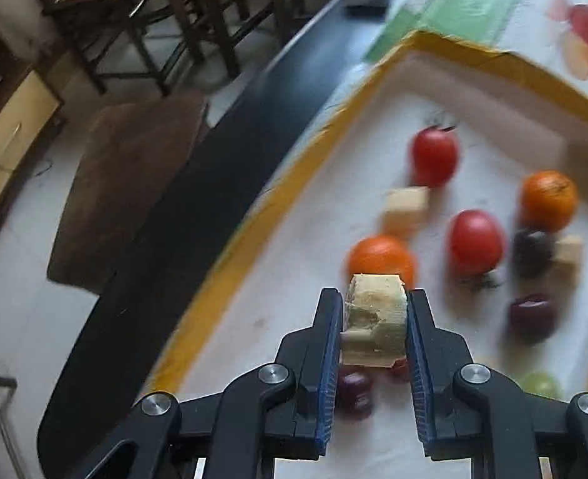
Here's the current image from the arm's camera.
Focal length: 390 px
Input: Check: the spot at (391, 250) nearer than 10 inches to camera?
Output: yes
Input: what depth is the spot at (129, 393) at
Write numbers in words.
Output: eight inches
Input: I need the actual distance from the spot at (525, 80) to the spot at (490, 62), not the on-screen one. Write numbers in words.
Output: one inch
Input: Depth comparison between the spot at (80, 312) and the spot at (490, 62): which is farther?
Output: the spot at (80, 312)
